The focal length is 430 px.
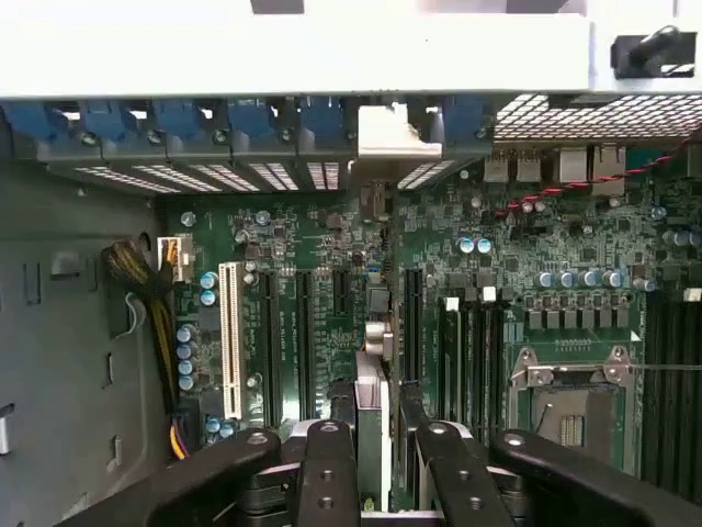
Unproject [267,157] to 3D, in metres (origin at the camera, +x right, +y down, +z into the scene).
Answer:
(-0.027, -0.036, 0.139)

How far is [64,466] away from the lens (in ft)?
0.520

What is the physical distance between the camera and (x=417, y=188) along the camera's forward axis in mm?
232

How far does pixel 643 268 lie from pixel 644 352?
0.166 feet

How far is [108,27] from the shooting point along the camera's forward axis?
9.1cm

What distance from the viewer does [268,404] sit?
0.805ft

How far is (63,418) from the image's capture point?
15.8 centimetres

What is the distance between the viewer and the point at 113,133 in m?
0.124

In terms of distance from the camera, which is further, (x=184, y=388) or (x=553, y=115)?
(x=184, y=388)

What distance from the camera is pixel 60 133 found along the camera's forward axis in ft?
0.421

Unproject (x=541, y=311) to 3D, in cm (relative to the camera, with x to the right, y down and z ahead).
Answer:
(11.0, 2.4, 24.7)

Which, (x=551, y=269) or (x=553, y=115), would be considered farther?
(x=551, y=269)

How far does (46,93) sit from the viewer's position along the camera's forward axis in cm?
9.3

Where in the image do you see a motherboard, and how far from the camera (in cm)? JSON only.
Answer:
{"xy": [516, 265], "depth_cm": 24.7}

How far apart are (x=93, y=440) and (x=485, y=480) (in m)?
0.166

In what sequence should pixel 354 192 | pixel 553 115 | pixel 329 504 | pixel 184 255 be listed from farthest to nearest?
pixel 354 192 → pixel 184 255 → pixel 553 115 → pixel 329 504

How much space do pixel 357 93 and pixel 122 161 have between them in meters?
0.087

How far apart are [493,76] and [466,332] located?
176 millimetres

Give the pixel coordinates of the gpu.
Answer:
[372, 413]
